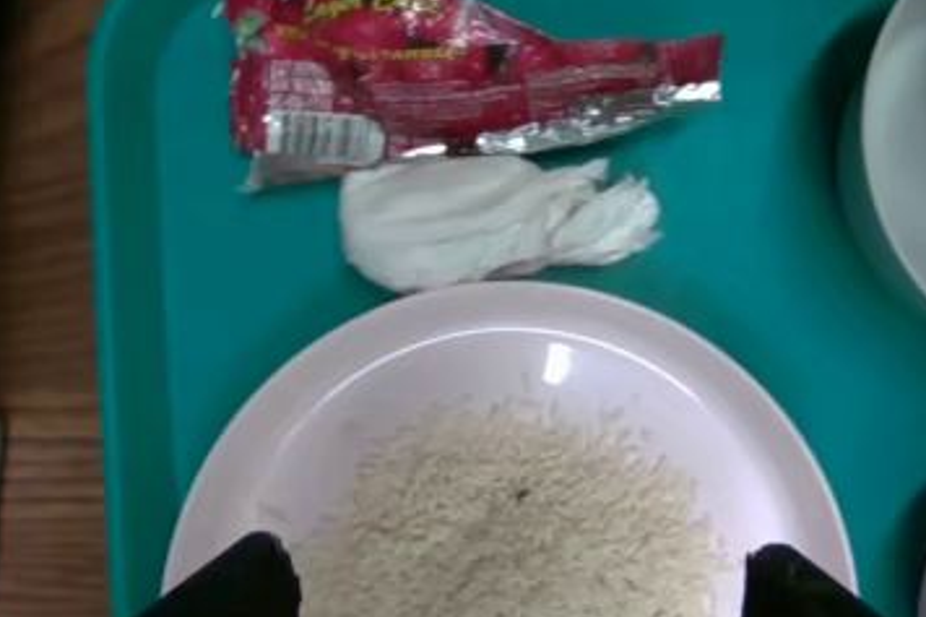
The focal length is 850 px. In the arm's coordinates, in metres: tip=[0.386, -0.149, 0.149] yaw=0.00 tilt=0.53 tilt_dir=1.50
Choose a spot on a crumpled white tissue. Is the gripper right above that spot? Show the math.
Crumpled white tissue: at (495, 222)
Going straight down, the gripper lands at: (498, 438)
Offset right in the picture: about -0.002 m
Offset up in the picture: about 0.058 m
Picture right, in the arm's axes = (cos(yaw), sin(yaw)) = (cos(0.00), sin(0.00)) = (1.000, 0.000)
Picture up, in the arm's axes = (-sin(yaw), cos(yaw)) = (0.000, 1.000)
Move = offset right * picture right + offset up * picture up = -0.002 * (1.000, 0.000) + 0.058 * (0.000, 1.000) = (-0.002, 0.058) m
Target = tip + move = (0.386, -0.149) + (-0.002, 0.058) = (0.384, -0.091) m
Distance to move = sqrt((-0.002)^2 + 0.058^2) = 0.058 m
Lined up (within 0.02 m)? 0.058 >= 0.02, so no
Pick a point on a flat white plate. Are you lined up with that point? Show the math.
Flat white plate: at (511, 339)
Going straight down, the gripper lands at: (498, 438)
Offset right in the picture: about 0.003 m
Offset up in the picture: about 0.028 m
Picture right, in the arm's axes = (cos(yaw), sin(yaw)) = (cos(0.00), sin(0.00)) = (1.000, 0.000)
Picture up, in the arm's axes = (-sin(yaw), cos(yaw)) = (0.000, 1.000)
Move = offset right * picture right + offset up * picture up = 0.003 * (1.000, 0.000) + 0.028 * (0.000, 1.000) = (0.003, 0.028) m
Target = tip + move = (0.386, -0.149) + (0.003, 0.028) = (0.389, -0.121) m
Distance to move = sqrt(0.003^2 + 0.028^2) = 0.028 m
Lined up (within 0.02 m)? 0.028 >= 0.02, so no
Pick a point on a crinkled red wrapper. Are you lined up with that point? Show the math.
Crinkled red wrapper: at (443, 71)
Going straight down, the gripper lands at: (498, 438)
Offset right in the picture: about -0.015 m
Offset up in the picture: about 0.096 m
Picture right, in the arm's axes = (cos(yaw), sin(yaw)) = (cos(0.00), sin(0.00)) = (1.000, 0.000)
Picture up, in the arm's axes = (-sin(yaw), cos(yaw)) = (0.000, 1.000)
Move = offset right * picture right + offset up * picture up = -0.015 * (1.000, 0.000) + 0.096 * (0.000, 1.000) = (-0.015, 0.096) m
Target = tip + move = (0.386, -0.149) + (-0.015, 0.096) = (0.371, -0.053) m
Distance to move = sqrt((-0.015)^2 + 0.096^2) = 0.097 m
Lined up (within 0.02 m)? 0.097 >= 0.02, so no
